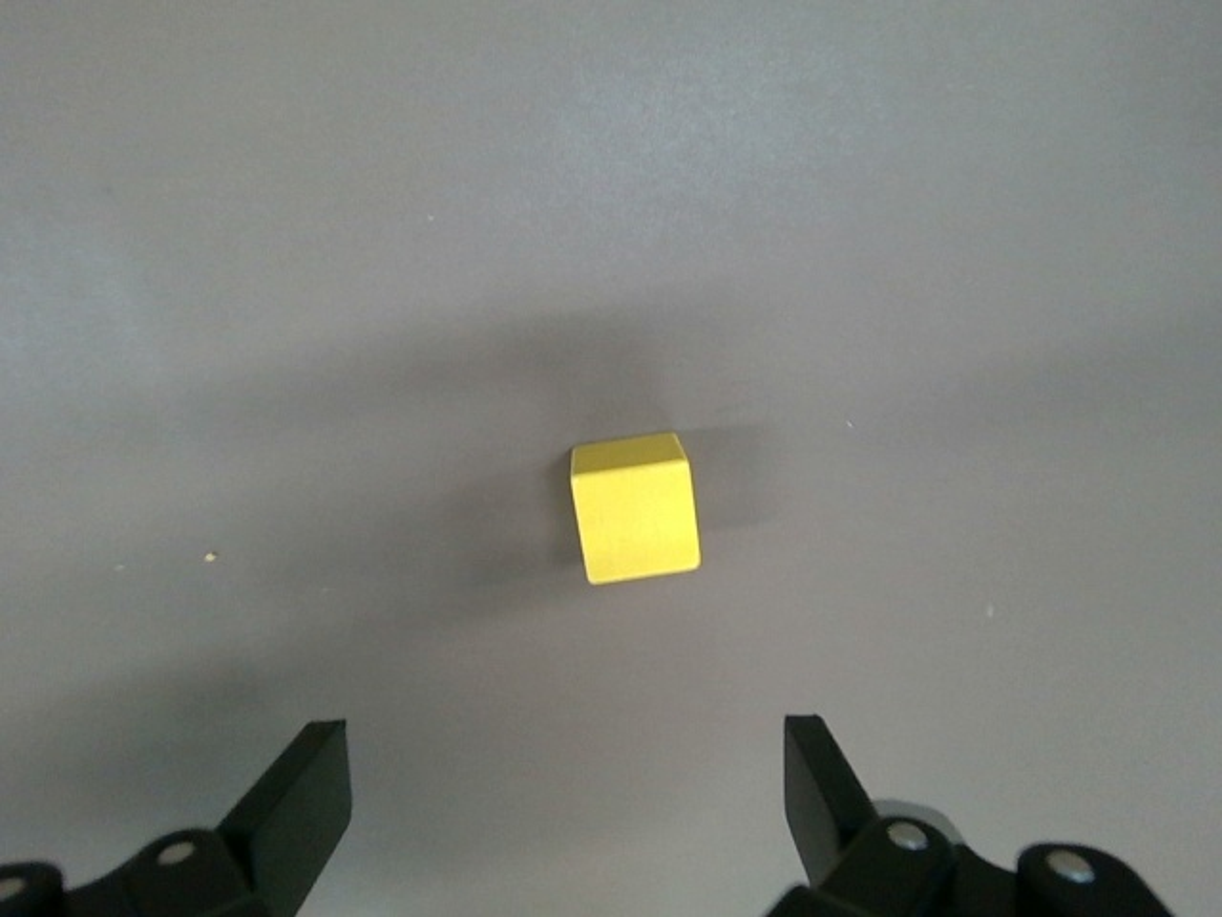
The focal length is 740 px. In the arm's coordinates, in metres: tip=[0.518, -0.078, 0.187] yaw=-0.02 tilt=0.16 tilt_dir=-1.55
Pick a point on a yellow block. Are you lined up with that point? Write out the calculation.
Yellow block: pixel (634, 497)
Going straight down, the gripper lands at: (582, 509)
Error right in the picture ≈ 0.021 m
Error up in the picture ≈ 0.005 m
Picture right, in the arm's axes = (cos(yaw), sin(yaw)) = (cos(-0.02), sin(-0.02)) = (1.000, -0.020)
Picture up, in the arm's axes = (-sin(yaw), cos(yaw)) = (0.020, 1.000)
Move = error right * picture right + error up * picture up = 0.021 * (1.000, -0.020) + 0.005 * (0.020, 1.000) = (0.021, 0.005) m
Goal = tip + move = (0.518, -0.078) + (0.021, 0.005) = (0.539, -0.073) m
Length of the move = sqrt(0.021^2 + 0.005^2) = 0.022 m
Lined up (within 0.02 m)? 0.022 >= 0.02, so no
